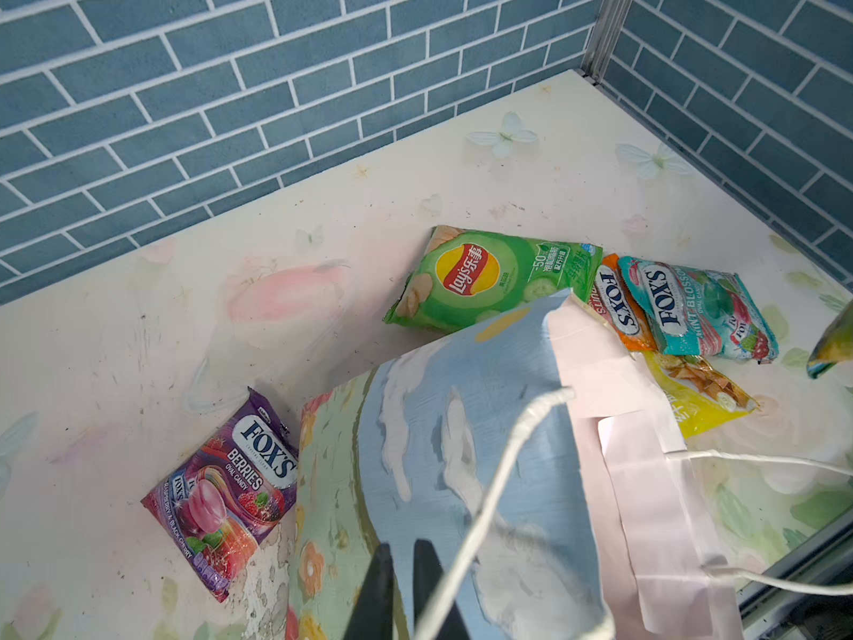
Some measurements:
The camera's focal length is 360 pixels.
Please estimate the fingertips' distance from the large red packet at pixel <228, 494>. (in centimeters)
My estimate: 33.7 cm.

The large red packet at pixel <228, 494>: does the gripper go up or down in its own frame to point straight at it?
Go down.

